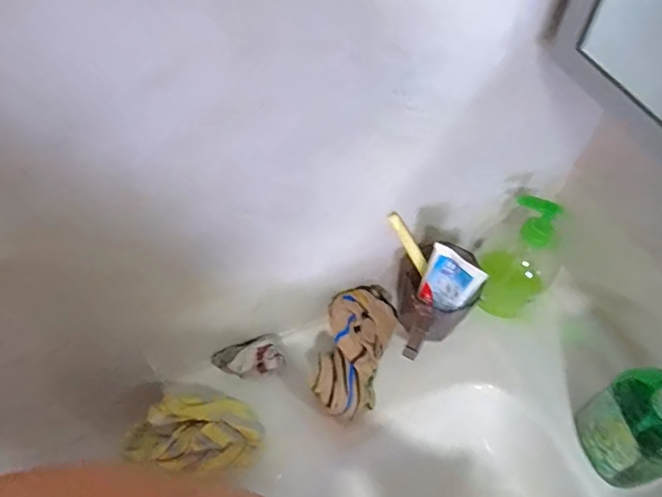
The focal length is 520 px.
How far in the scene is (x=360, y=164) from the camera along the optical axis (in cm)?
40.6

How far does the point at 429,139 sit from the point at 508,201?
0.618 feet

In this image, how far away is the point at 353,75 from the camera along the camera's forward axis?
0.341 m

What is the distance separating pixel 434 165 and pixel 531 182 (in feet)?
0.484

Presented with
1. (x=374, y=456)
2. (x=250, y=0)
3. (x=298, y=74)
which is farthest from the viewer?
(x=374, y=456)

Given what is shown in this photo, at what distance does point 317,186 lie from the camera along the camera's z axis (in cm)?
40.5

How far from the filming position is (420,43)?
0.342 meters

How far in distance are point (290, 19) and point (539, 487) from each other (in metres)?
0.543

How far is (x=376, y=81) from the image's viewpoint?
1.153 ft

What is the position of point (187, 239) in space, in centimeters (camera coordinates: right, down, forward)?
(-11.1, -0.7, 40.6)

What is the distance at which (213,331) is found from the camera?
1.755 ft

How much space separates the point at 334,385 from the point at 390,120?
0.267 m

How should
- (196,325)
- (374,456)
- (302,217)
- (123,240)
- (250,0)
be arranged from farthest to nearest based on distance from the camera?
(374,456)
(196,325)
(302,217)
(123,240)
(250,0)

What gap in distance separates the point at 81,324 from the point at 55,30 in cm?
26.7

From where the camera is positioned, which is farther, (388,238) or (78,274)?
(388,238)

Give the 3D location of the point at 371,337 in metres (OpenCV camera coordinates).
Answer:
(0.042, 0.092, 0.539)

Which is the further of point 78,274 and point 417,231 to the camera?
point 417,231

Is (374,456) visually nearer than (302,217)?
No

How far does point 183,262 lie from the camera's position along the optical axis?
42.8 centimetres

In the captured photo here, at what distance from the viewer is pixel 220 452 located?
1.588ft

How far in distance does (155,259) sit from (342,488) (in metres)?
0.326

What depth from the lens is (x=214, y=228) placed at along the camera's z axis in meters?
0.402

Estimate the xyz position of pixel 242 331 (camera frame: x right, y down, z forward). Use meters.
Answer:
(-0.094, 0.089, 0.554)
